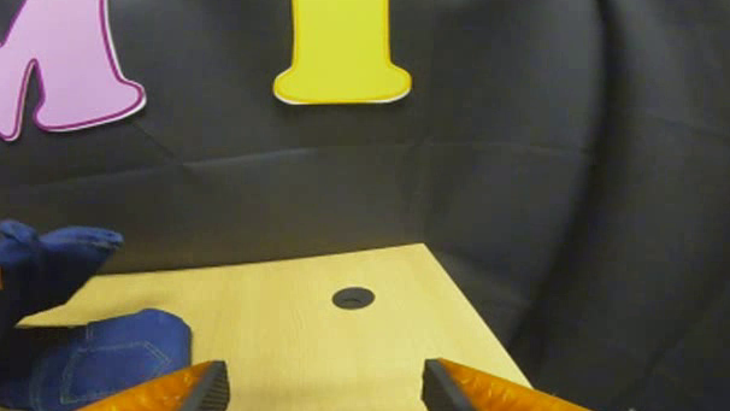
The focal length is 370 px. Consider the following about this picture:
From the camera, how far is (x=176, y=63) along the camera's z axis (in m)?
0.322

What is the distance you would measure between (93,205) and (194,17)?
1.036 feet

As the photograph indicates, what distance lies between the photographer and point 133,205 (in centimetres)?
41.9

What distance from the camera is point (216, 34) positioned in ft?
1.036

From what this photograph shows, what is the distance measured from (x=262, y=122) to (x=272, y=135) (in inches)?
0.91

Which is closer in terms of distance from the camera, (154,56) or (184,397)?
(184,397)

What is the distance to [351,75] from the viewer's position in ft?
1.261

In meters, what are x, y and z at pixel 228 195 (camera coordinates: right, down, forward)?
(-0.176, -0.017, 0.451)

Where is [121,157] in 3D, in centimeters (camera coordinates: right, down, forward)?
(-29.4, -7.7, 36.9)

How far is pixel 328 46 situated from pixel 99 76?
0.259 metres

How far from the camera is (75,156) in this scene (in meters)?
0.343

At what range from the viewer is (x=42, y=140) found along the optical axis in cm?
30.9

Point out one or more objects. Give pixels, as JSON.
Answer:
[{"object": "table", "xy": [318, 358]}, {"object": "jeans", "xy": [77, 358]}]

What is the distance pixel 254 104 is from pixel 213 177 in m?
0.121

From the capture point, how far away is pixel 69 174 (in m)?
0.354

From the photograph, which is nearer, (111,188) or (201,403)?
(201,403)

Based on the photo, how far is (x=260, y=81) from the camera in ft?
1.198
